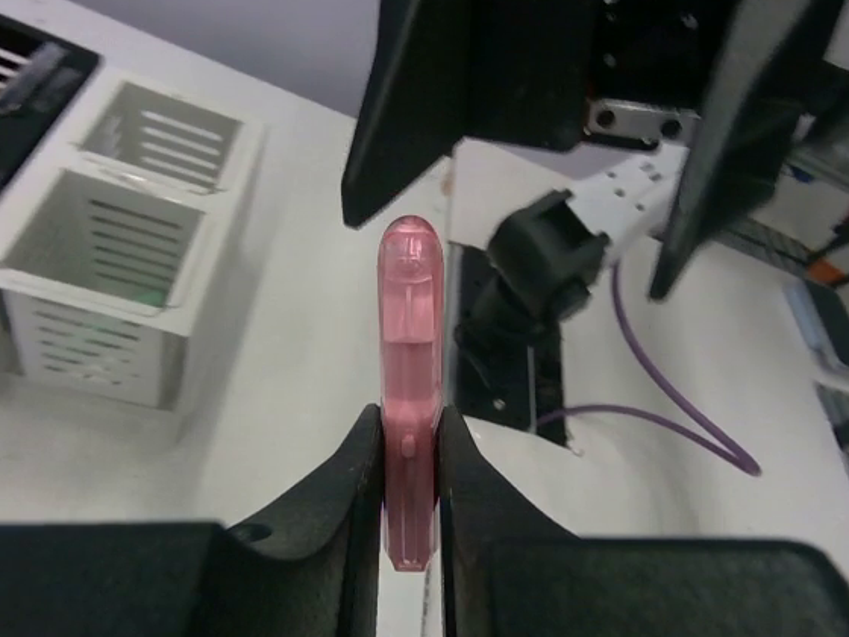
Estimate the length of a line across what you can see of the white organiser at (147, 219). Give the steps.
Actual span ≈ 20.0 cm
Edges: (60, 387), (138, 78)
Apparent span = √((138 - 60)² + (387 - 78)²) = 319 px
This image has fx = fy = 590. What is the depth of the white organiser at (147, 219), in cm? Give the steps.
Depth = focal length × actual span / apparent span = 590 × 20.0 / 319 = 37.0 cm
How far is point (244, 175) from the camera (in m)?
0.368
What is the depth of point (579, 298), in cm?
44.4
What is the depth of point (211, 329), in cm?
44.5
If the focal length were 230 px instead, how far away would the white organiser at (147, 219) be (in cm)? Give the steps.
Depth = focal length × actual span / apparent span = 230 × 20.0 / 319 = 14.4 cm
